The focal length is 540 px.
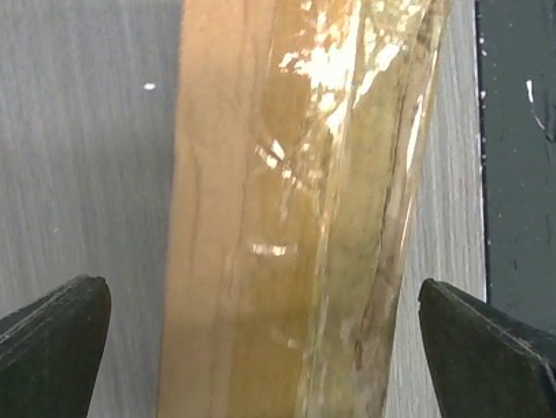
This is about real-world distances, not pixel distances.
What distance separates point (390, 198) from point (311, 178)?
2.0cm

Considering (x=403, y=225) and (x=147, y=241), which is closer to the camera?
(x=403, y=225)

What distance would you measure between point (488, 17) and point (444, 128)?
2.72 inches

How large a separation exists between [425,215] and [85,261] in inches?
7.86

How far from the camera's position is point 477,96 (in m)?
0.319

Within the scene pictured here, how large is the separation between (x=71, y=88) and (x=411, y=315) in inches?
9.32

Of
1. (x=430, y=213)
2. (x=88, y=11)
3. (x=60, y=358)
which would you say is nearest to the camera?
(x=60, y=358)

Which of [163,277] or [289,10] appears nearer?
[289,10]

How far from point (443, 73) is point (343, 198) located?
218 mm

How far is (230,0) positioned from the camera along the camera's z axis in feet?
0.402

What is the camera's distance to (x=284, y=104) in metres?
0.126

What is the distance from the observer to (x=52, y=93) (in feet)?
0.964

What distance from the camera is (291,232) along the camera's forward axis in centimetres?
12.9

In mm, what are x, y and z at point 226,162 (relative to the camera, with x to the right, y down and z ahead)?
(-12, -11, 126)

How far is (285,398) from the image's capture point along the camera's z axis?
0.436ft

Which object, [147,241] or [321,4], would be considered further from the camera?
[147,241]

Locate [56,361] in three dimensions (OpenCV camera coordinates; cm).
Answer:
(-4.7, 3.2, 11.2)

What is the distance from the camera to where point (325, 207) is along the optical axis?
5.07 inches

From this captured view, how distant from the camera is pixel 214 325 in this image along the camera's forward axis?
5.13 inches

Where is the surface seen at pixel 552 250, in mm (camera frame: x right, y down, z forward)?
(170, 26, 332)

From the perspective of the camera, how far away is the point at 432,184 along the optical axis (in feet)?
1.053

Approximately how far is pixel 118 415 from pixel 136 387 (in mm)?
20

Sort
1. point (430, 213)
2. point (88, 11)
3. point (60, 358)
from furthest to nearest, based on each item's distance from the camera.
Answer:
point (430, 213)
point (88, 11)
point (60, 358)
